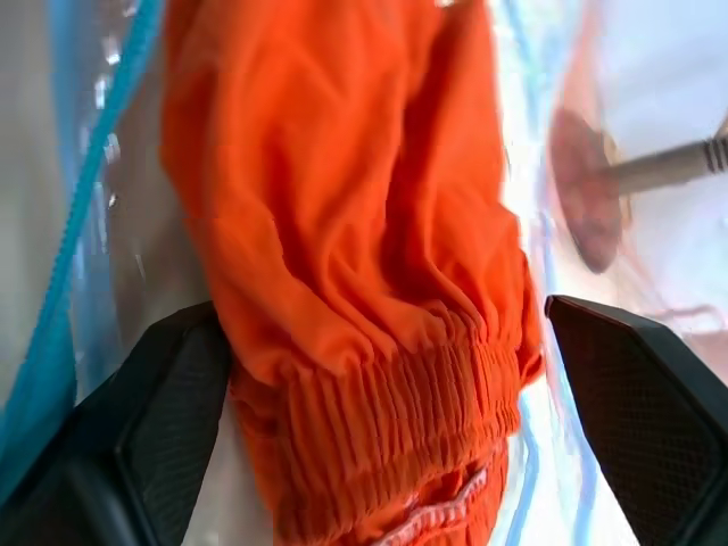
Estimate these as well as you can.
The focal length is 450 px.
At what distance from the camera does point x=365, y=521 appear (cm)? Around 8.2 cm.
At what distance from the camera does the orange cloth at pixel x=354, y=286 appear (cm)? Around 8.6 cm.
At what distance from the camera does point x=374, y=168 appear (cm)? Around 9.3 cm.
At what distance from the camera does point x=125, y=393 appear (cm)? Around 6.2 cm.
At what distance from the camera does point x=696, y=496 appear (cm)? Around 6.0 cm.
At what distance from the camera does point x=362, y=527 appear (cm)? Around 8.4 cm.
